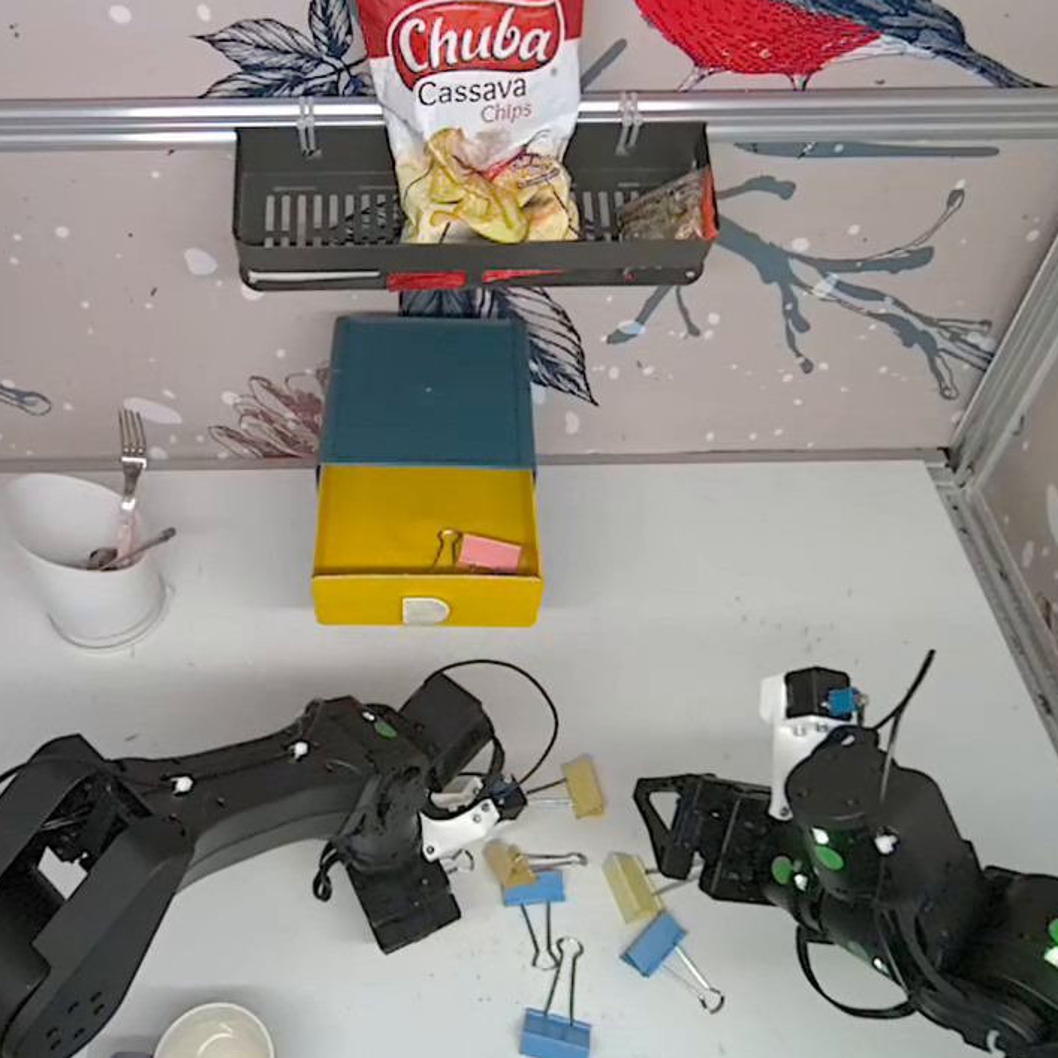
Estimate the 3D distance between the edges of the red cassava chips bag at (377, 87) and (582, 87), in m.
0.160
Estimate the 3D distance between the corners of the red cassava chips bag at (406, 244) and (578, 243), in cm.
14.2
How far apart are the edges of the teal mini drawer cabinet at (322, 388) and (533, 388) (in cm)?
19.3
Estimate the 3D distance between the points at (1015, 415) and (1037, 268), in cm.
17.2
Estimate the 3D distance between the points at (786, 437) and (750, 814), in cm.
72.2
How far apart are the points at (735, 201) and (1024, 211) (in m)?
0.292
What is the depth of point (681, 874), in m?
0.664
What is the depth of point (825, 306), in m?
1.157
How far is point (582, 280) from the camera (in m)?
0.927
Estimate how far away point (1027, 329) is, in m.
1.119
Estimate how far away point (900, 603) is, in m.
1.105
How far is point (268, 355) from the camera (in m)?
1.183
